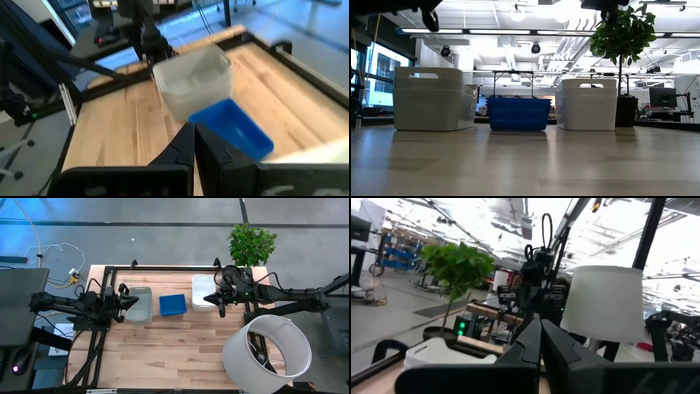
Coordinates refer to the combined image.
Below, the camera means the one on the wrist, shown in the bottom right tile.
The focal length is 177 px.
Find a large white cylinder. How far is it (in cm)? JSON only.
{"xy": [601, 301], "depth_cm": 48.8}
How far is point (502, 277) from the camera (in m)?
2.346
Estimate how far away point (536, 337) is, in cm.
7.7
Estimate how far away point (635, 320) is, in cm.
47.8
